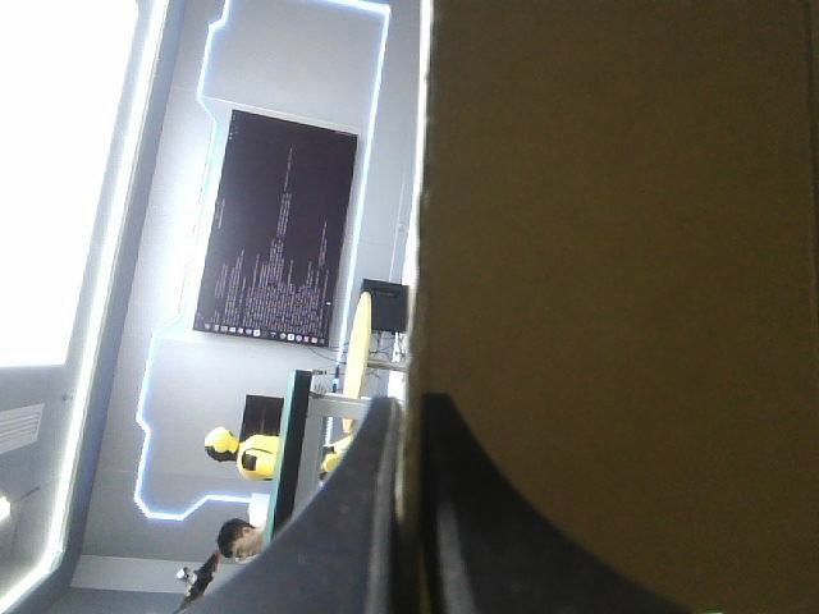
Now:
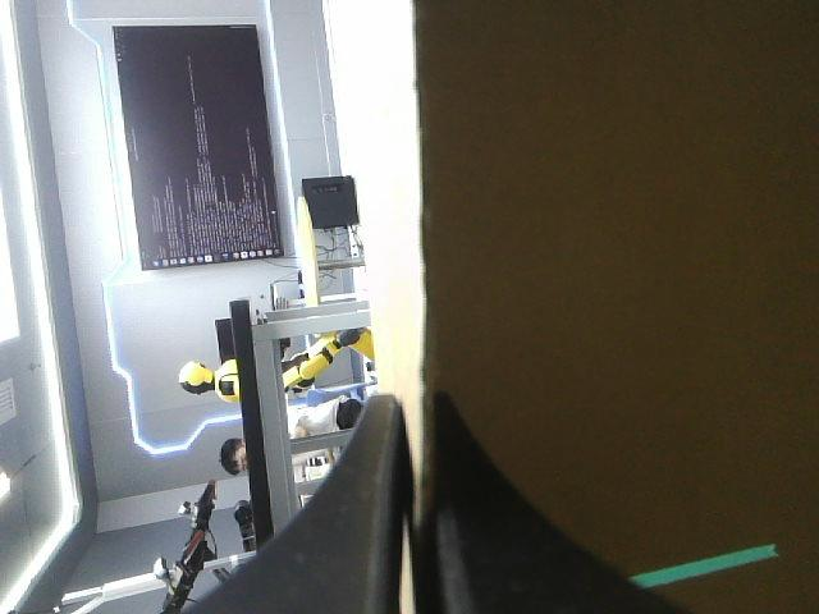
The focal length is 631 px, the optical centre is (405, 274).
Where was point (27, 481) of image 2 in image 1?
[24, 512]
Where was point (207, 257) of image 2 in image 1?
[256, 332]
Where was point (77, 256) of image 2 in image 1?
[138, 303]
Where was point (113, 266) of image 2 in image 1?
[167, 320]
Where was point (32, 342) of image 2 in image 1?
[73, 373]
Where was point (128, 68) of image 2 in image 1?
[235, 147]
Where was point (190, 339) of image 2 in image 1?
[216, 408]
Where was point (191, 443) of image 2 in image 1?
[188, 515]
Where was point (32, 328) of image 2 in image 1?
[77, 359]
